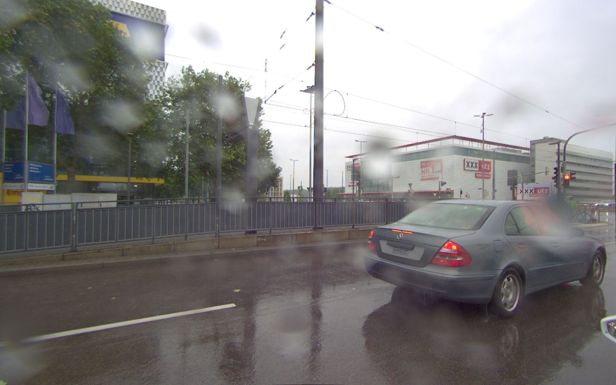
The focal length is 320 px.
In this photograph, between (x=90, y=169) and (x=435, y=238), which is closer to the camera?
(x=435, y=238)

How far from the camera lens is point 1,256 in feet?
19.0

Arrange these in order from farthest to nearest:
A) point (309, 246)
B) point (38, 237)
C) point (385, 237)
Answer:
point (309, 246) → point (38, 237) → point (385, 237)

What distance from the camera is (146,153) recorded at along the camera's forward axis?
3092cm

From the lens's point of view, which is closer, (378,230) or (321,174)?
(378,230)

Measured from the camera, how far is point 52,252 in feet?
20.0

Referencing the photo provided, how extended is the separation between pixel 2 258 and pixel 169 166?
1269 inches

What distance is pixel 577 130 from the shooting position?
19.7 m

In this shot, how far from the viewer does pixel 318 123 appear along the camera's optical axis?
9803 mm

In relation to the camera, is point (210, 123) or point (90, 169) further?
point (90, 169)

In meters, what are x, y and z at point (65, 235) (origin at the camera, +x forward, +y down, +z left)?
(6.25, 0.78, 4.84)

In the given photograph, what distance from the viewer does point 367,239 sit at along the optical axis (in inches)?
170

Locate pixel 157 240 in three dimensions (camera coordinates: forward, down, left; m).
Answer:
(7.10, 0.98, 3.44)

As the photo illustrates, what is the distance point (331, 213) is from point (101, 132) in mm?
30265

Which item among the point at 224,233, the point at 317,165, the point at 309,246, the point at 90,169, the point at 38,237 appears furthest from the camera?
the point at 90,169

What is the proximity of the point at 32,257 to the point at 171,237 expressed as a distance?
242 cm

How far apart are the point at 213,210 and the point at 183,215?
0.72m

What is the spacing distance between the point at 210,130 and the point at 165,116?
599 cm

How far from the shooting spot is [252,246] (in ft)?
26.3

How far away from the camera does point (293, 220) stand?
8.90 meters

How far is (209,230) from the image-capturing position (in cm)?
769

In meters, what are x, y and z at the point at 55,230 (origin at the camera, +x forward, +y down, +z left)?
(6.20, 0.68, 4.99)

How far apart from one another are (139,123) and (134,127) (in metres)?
0.68
